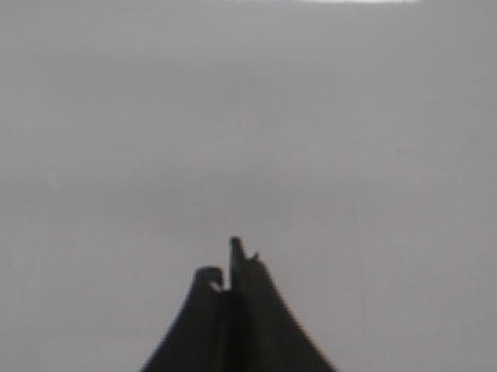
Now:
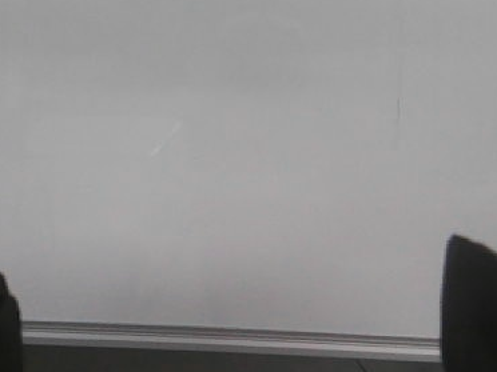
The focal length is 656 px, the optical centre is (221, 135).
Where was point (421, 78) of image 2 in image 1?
[379, 279]
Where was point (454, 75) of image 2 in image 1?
[404, 277]
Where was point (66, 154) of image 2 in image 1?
[97, 343]
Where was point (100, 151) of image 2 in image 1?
[125, 341]
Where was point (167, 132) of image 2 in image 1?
hidden
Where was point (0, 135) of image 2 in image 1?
[46, 327]
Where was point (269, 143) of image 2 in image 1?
hidden
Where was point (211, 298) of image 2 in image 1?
out of view
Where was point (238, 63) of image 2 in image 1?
hidden
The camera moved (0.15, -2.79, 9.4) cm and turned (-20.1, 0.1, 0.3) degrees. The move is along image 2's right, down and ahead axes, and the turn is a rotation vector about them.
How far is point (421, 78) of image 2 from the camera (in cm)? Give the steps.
Same point in image 1: (379, 279)
Lens distortion: small
With the camera's turn undone = (379, 279) rotated by (20.1, -0.1, -0.3) degrees = (376, 45)
Disparity in x = 376 - 421 = -45 px
Pixels from centre = 376 - 221 = 155 px
Depth = (focal length * move right - pixels from centre * move ahead) / disparity = (656 * 0.15 - 155 * 9.4) / (-45) = (98.4 - 1457) / (-45) = -1358.6 / (-45) = 30.2 cm
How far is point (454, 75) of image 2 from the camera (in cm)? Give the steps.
Same point in image 1: (404, 277)
Lens distortion: small
With the camera's turn undone = (404, 277) rotated by (20.1, -0.1, -0.3) degrees = (401, 43)
Disparity in x = 401 - 454 = -53 px
Pixels from centre = 401 - 221 = 180 px
Depth = (focal length * move right - pixels from centre * move ahead) / disparity = (656 * 0.15 - 180 * 9.4) / (-53) = (98.4 - 1692) / (-53) = -1593.6 / (-53) = 30.1 cm
